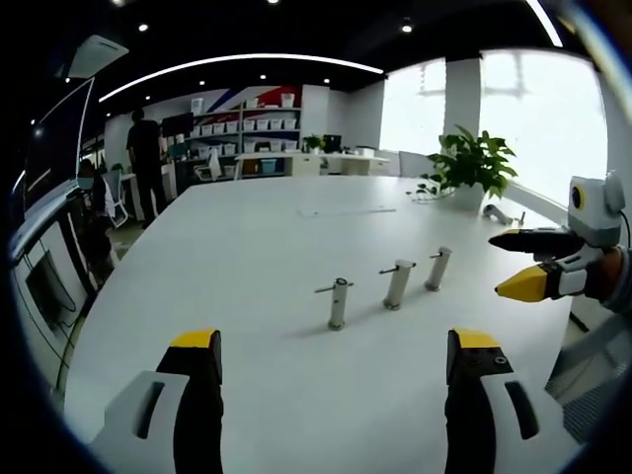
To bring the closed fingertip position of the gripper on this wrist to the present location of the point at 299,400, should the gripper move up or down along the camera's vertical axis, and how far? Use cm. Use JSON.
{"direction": "down", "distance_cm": 7.4}

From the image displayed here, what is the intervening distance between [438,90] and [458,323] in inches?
152.14

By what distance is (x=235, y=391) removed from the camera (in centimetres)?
13.4

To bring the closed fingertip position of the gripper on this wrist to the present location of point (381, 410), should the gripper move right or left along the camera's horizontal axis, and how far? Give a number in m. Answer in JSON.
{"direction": "right", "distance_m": 0.041}

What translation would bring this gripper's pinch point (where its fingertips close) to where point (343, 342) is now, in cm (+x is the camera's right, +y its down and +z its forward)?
(1.2, 4.6, 8.4)

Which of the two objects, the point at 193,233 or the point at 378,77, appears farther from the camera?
the point at 378,77

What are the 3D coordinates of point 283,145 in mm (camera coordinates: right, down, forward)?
(-1132, -2431, 4830)

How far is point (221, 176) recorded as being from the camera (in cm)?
444.2

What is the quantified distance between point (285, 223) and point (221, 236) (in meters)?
0.150

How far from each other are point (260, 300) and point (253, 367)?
97mm

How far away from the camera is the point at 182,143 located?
281.2cm

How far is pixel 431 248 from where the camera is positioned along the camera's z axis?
1.325ft

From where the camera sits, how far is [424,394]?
0.138 m

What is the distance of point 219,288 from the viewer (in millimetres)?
256

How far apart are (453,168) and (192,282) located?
0.916 metres

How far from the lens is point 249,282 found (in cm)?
27.5

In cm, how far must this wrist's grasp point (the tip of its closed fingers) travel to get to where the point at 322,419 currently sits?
8.3

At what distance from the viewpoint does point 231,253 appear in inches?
13.40

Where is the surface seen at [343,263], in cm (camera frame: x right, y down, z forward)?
(2.4, 3.5, 33.8)

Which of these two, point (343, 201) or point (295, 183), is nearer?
point (343, 201)

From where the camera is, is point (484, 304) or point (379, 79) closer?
point (484, 304)

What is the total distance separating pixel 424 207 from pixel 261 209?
1.803ft

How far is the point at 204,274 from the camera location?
27.9 centimetres

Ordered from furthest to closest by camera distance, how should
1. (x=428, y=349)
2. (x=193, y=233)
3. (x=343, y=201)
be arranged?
(x=343, y=201)
(x=193, y=233)
(x=428, y=349)

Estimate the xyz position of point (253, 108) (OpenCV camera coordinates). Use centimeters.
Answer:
(-187.8, -332.9, 420.4)

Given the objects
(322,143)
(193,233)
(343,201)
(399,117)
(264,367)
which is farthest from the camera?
(399,117)

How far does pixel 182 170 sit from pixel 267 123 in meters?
2.401
